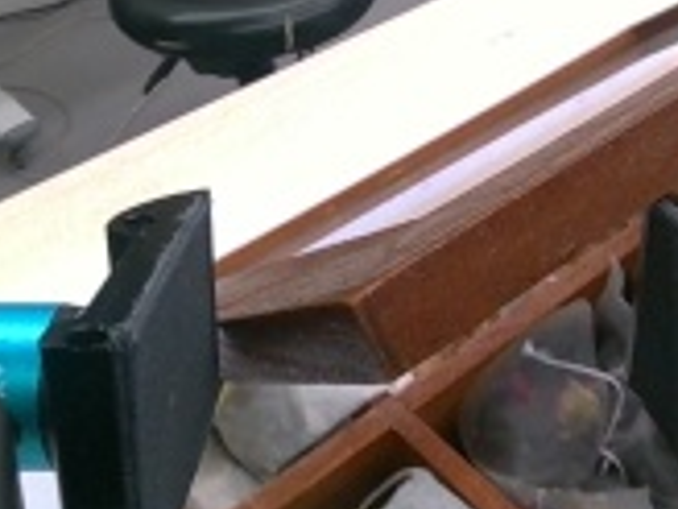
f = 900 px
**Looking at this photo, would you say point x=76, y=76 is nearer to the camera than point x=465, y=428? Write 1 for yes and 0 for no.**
0

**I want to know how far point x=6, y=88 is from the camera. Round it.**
167 cm.

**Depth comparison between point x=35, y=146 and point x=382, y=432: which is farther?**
Point x=35, y=146.

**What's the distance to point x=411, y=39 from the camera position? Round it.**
50 cm.

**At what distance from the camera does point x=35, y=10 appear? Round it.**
188 cm.

